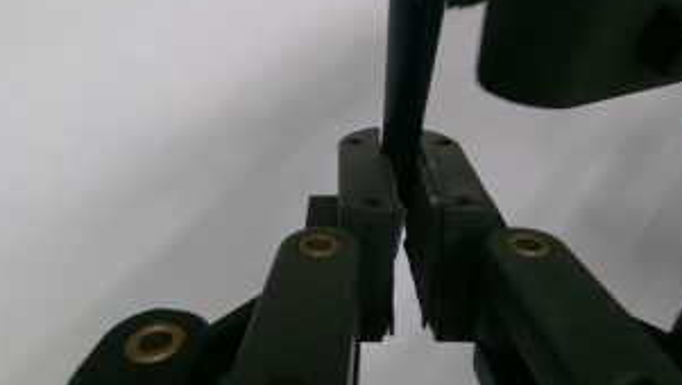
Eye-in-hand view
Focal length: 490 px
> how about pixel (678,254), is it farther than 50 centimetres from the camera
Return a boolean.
false
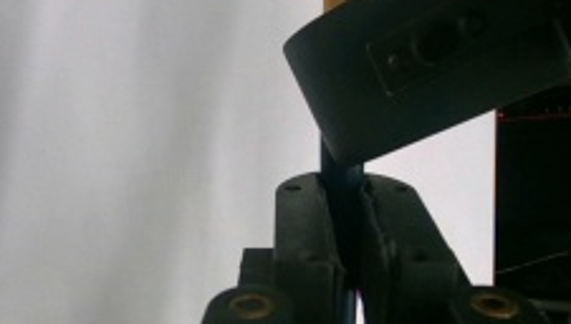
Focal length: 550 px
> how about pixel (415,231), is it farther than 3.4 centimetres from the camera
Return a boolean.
true
